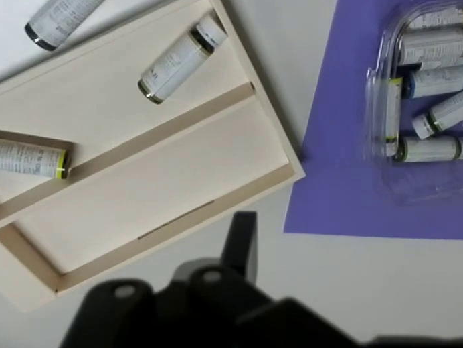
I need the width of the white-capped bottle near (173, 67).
~1.0 in
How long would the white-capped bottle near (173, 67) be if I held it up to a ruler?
~3.1 in
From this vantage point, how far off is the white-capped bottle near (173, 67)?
~14.7 in
